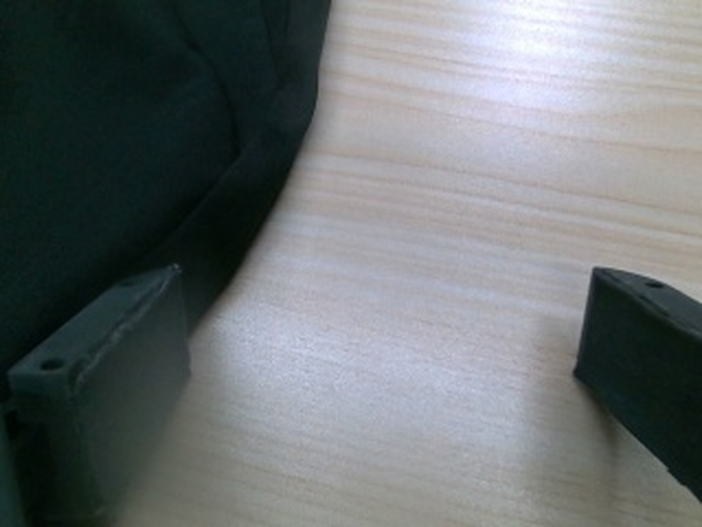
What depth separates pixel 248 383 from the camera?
0.118 metres

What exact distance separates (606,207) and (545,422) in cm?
6.6

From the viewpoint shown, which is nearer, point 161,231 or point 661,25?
point 161,231

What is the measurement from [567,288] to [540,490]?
52mm

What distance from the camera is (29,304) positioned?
10.9cm

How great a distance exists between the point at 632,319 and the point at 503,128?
8.9cm

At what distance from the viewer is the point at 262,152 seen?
0.129m

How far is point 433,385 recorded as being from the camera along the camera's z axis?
118mm

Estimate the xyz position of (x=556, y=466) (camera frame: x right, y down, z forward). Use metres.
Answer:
(0.047, 0.047, 0.111)

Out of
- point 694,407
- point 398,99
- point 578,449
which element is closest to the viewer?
point 694,407

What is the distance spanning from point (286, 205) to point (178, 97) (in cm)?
5.4

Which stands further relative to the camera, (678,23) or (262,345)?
(678,23)

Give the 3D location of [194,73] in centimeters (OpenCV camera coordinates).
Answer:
(-5.2, -6.3, 15.5)

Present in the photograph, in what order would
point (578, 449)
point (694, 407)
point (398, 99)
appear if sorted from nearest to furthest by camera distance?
point (694, 407) → point (578, 449) → point (398, 99)

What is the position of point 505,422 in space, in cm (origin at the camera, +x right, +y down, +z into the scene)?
(3.7, 3.8, 11.4)

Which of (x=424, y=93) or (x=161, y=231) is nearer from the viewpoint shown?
(x=161, y=231)

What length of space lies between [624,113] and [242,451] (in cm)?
15.3

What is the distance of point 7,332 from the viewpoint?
103mm

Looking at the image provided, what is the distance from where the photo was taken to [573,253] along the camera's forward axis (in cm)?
13.3

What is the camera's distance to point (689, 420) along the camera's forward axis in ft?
0.229

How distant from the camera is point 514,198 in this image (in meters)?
0.140

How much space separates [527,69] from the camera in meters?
0.164

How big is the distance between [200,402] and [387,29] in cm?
14.1
